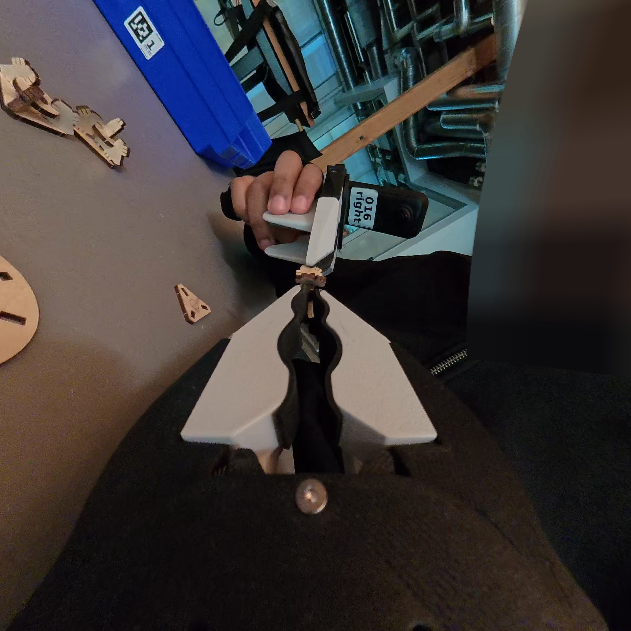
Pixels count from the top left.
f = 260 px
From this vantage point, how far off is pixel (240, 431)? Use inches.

2.6 in

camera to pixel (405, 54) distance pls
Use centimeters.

308.7 cm

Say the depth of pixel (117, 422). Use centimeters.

10.0 cm

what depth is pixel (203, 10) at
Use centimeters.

472.7 cm

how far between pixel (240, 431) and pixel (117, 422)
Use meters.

0.068 m

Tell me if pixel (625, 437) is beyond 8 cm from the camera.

Yes

